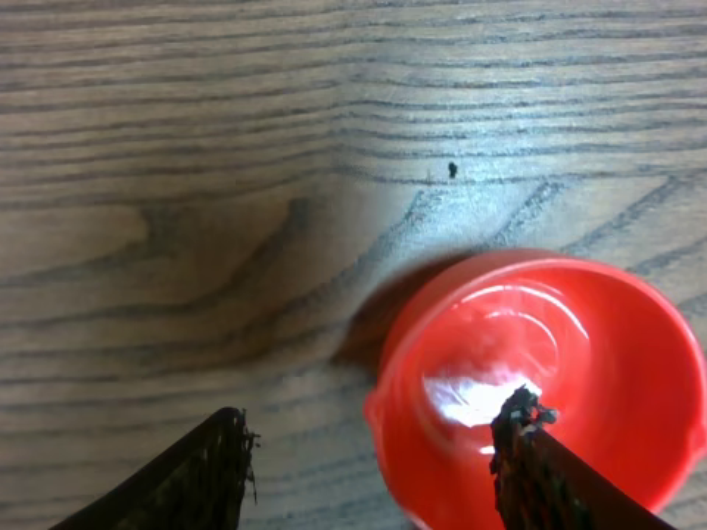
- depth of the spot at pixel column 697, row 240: 12cm.
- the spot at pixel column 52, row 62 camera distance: 11cm.
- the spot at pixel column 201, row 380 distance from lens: 12cm.
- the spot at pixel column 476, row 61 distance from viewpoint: 11cm.
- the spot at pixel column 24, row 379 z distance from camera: 12cm.
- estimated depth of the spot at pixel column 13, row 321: 12cm.
